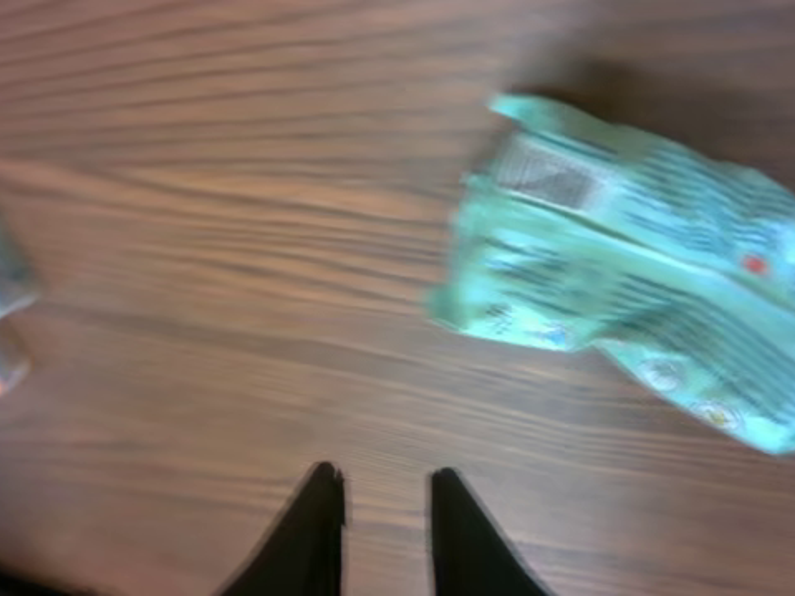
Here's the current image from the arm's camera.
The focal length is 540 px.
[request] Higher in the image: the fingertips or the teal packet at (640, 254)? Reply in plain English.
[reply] The teal packet at (640, 254) is higher in the image.
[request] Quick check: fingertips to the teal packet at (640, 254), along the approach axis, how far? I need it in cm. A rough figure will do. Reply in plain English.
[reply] About 7 centimetres, forward only.
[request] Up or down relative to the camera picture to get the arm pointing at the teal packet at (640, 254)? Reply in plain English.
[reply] Up, toward the teal packet at (640, 254).
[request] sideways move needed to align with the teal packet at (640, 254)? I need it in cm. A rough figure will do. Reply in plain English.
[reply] Something like 7 centimetres to the right.
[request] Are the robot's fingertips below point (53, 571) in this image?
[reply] No.
